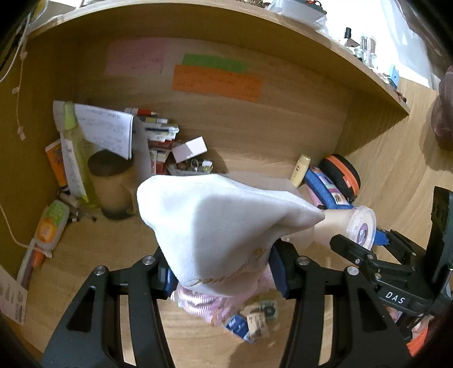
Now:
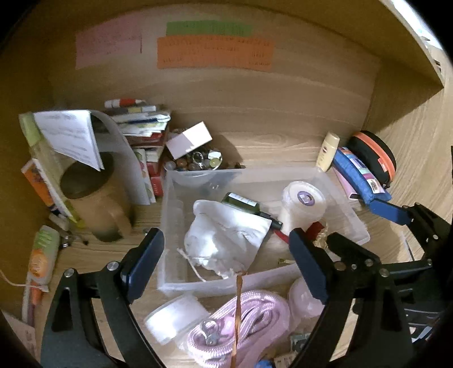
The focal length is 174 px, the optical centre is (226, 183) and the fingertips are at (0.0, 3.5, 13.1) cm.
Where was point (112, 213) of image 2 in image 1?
[133, 190]
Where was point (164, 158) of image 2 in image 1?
[168, 161]
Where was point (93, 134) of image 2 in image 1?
[131, 132]
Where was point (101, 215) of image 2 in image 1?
[119, 194]
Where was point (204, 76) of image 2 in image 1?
[207, 101]
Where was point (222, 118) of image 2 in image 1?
[215, 135]
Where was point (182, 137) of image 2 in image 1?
[184, 146]
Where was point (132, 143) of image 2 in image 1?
[149, 144]
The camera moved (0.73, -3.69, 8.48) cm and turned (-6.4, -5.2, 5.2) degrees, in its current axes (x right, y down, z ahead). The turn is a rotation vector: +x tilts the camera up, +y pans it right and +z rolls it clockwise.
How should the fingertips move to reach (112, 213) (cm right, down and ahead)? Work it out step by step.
Match in image 1: (133, 190)
Lens distortion: too large to triangulate
Depth by eye ≈ 16.1 cm
Right of the camera ≈ -12.6 cm
Down from the camera ≈ 3.3 cm
From the fingertips = (right, down, depth) - fingertips = (-12.6, 3.3, 16.1) - (0.0, 3.5, 13.1) = (-12.6, -0.2, 3.0) cm
Is that point where the fingertips would close? no
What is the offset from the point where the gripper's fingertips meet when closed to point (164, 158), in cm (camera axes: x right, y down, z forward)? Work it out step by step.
Match in image 1: (168, 161)
Lens distortion: small
Without the rotation = (168, 161) rotated by (6.4, 5.2, -5.2) degrees = (182, 146)
Parallax in x = 182 - 164 = 18 px
Pixels from centre = 182 - 226 = -44 px
Depth = (focal length × move right - pixels from centre × move ahead) / parallax = (174 × 0.73 - (-44) × 8.48) / 18 = (127.02 - (-373.12)) / 18 = 500.14 / 18 = 27.8 cm
Right of the camera ≈ -10.5 cm
Down from the camera ≈ -4.2 cm
From the fingertips = (right, down, depth) - fingertips = (-10.5, -4.2, 27.8) - (0.0, 3.5, 13.1) = (-10.5, -7.7, 14.7) cm
Is that point where the fingertips would close? no
